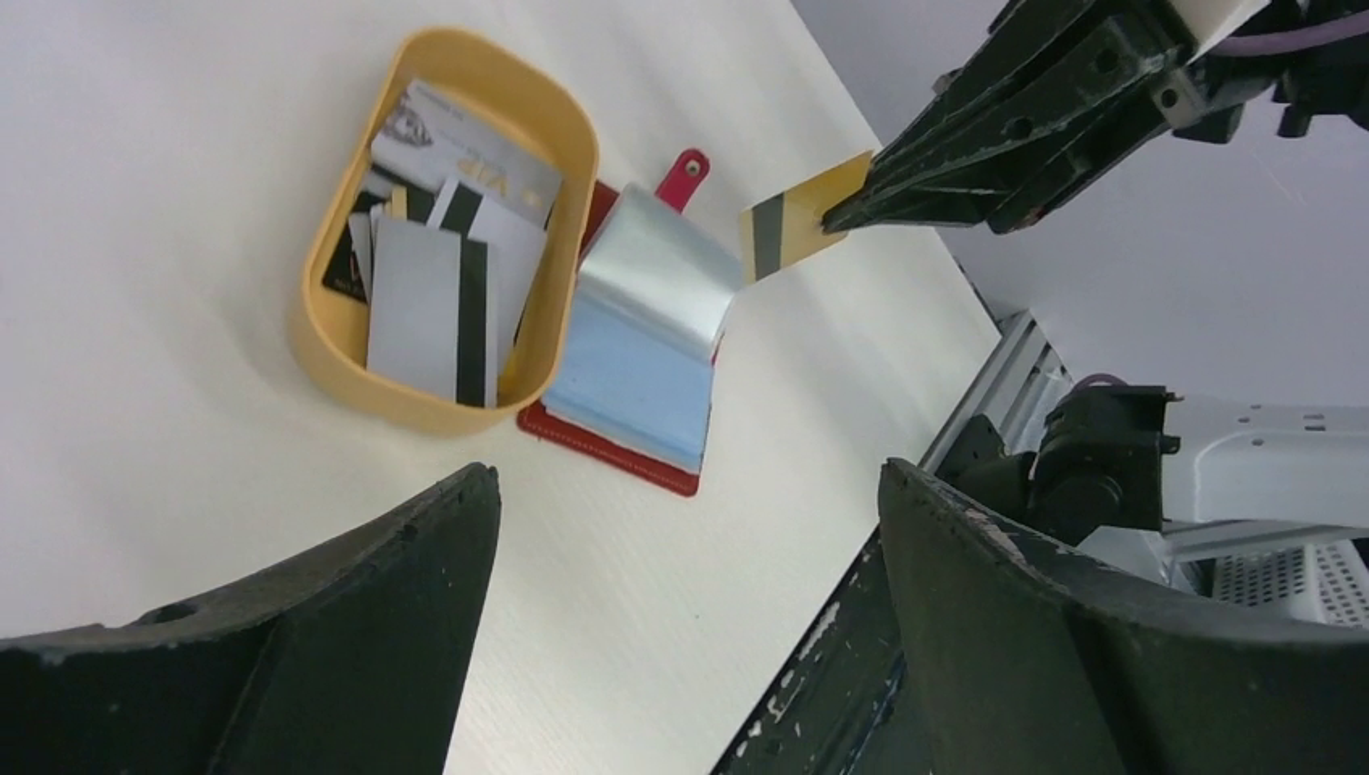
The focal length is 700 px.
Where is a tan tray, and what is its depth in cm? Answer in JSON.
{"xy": [486, 79], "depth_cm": 35.0}
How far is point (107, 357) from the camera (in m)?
0.23
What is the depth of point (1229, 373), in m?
0.65
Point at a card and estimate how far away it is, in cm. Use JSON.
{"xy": [782, 225], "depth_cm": 28.6}
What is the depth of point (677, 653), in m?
0.33
